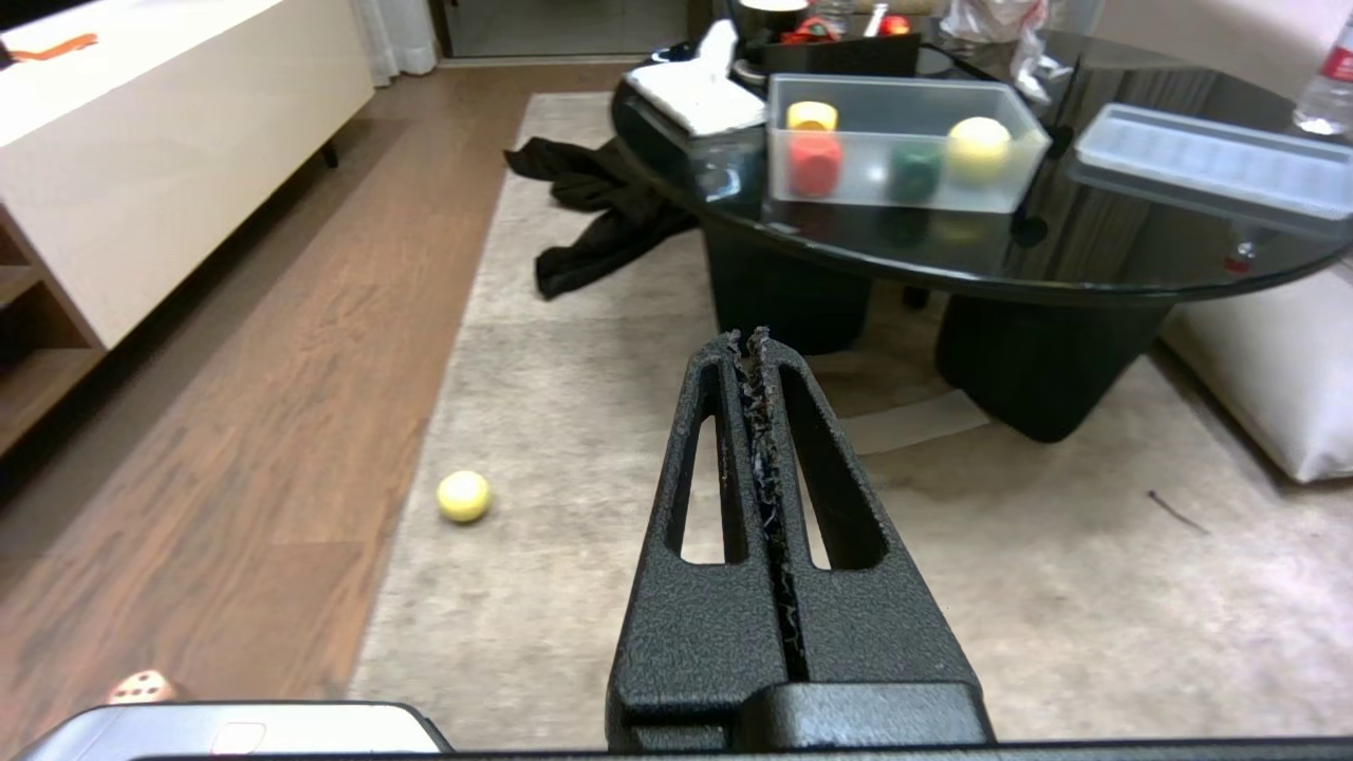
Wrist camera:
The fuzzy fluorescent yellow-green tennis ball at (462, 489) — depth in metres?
~0.896 m
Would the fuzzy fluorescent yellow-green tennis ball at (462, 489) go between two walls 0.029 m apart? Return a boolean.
false
